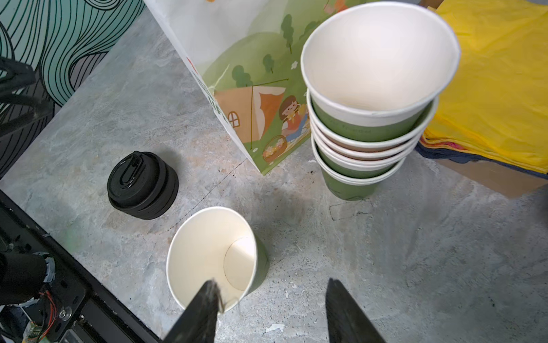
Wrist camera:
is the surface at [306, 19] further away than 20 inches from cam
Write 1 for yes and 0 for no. 0
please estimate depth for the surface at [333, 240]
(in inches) 11.9
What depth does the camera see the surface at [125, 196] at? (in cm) 32.3
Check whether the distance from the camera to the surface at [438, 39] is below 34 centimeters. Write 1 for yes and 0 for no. 1
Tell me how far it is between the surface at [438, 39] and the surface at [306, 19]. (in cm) 10.8
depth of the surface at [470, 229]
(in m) 0.278
